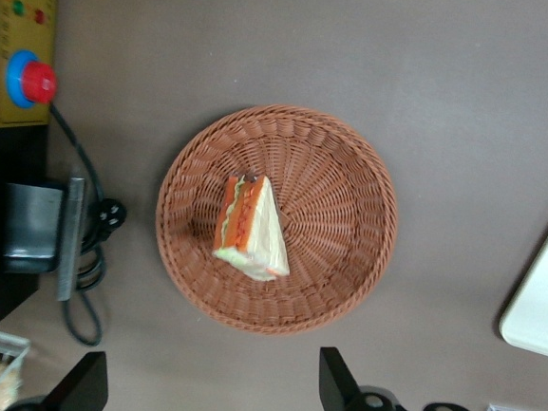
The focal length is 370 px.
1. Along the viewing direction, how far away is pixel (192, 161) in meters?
0.423 m
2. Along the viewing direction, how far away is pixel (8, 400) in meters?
0.478 m
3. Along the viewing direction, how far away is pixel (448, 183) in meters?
0.499 m
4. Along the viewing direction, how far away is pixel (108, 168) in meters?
0.460 m
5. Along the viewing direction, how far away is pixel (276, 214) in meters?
0.455 m
